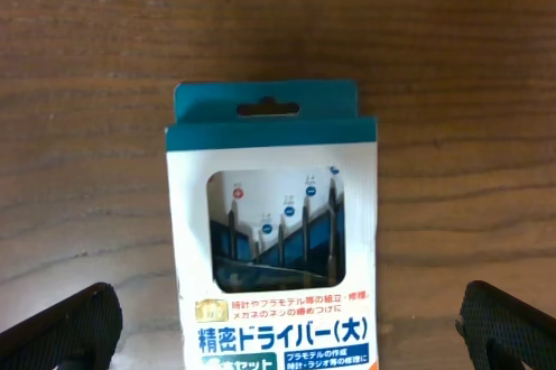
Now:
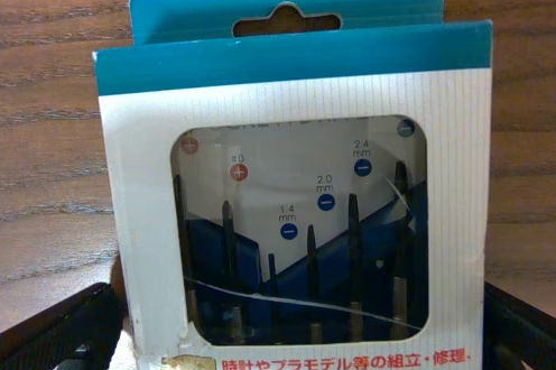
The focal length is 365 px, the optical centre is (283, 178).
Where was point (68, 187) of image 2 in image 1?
[114, 199]
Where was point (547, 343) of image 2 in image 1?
on the gripper
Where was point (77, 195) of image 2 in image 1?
[120, 204]
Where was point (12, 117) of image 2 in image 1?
[81, 153]
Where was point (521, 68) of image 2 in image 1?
[392, 142]
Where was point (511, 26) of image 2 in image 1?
[387, 118]
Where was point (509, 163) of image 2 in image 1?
[385, 195]
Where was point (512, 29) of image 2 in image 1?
[387, 119]
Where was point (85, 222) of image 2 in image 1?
[123, 222]
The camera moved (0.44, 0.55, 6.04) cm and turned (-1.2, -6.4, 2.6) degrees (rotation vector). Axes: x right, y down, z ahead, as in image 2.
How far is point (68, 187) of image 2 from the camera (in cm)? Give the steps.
Same point in image 1: (114, 199)
Lens distortion: small
Corrected for the turn = (114, 199) rotated by (1.2, 6.4, -2.6) degrees = (162, 197)
Disparity in x = 162 - 68 = 94 px
Pixels from centre = 162 - 283 = -121 px
Depth = (focal length × move right - pixels from centre × move ahead) / disparity = (365 × 0.44 - (-121) × 6.04) / 94 = (160.6 - (-730.84)) / 94 = 891.44 / 94 = 9.5 cm
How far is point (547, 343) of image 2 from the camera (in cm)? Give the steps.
Same point in image 1: it moves with the camera, so can't triangulate
Estimated depth ≈ 6.5 cm
